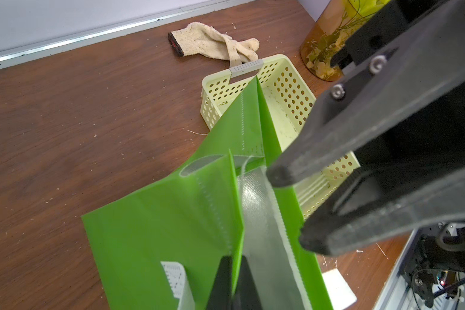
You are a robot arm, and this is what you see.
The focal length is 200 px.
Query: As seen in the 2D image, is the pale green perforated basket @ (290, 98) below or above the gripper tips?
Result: above
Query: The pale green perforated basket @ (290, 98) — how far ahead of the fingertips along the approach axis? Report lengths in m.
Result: 0.391
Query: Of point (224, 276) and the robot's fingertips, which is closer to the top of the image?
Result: the robot's fingertips
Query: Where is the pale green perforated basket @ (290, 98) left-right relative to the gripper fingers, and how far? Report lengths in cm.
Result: 14.4 to the right
